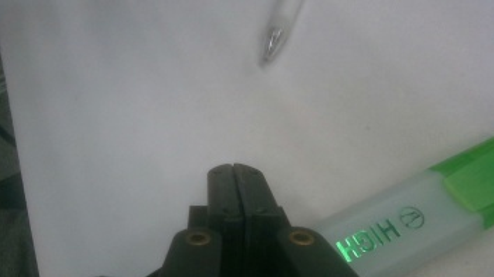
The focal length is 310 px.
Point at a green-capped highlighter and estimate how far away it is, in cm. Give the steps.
Location: (409, 224)
Edges: (407, 179), (442, 250)
Apparent size = √((442 - 407)² + (250 - 179)²) = 79 px
True size ≈ 2.4 cm
Depth = focal length × true size / apparent size = 310 × 2.4 / 79 = 9.4 cm
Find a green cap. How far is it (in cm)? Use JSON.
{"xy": [470, 171], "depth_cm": 9.7}
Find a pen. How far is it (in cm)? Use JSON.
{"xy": [280, 21], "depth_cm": 15.5}
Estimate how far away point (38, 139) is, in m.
0.147
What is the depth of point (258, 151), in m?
0.126
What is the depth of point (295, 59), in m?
0.145
